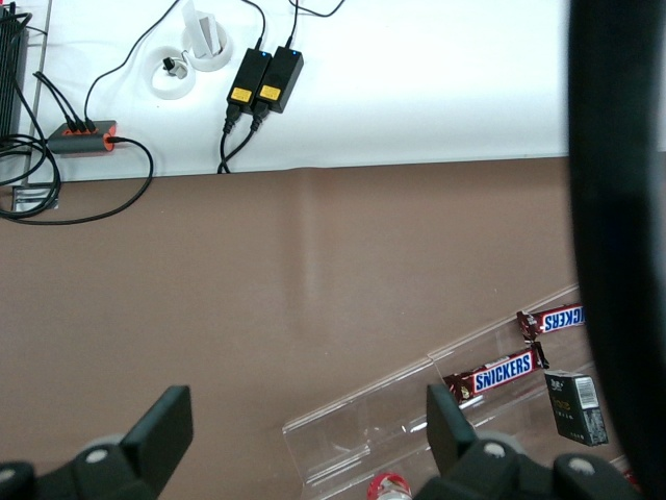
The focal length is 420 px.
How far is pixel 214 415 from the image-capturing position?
55.4cm

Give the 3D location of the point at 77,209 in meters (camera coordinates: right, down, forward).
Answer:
(-0.407, -0.058, 0.646)

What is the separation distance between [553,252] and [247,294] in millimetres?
453

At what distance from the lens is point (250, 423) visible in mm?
552

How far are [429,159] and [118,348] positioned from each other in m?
0.547

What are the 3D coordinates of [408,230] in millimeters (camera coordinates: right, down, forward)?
(105, -25, 630)

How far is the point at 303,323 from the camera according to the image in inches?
23.03

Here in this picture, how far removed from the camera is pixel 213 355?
0.574 metres

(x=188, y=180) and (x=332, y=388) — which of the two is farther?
(x=188, y=180)

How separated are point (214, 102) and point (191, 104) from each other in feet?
0.121

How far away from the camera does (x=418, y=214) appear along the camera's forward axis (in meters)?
0.641

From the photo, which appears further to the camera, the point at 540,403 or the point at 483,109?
the point at 483,109

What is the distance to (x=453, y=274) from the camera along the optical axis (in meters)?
0.605

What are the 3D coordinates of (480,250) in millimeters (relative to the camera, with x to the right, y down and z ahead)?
(210, 5, 616)

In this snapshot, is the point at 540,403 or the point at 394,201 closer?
the point at 540,403

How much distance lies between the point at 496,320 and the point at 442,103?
0.355 m

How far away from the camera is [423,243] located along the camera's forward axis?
623 mm

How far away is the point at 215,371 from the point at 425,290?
314 mm

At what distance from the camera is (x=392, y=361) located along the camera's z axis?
1.872ft

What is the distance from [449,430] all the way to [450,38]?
0.741 meters

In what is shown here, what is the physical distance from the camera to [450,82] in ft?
2.242
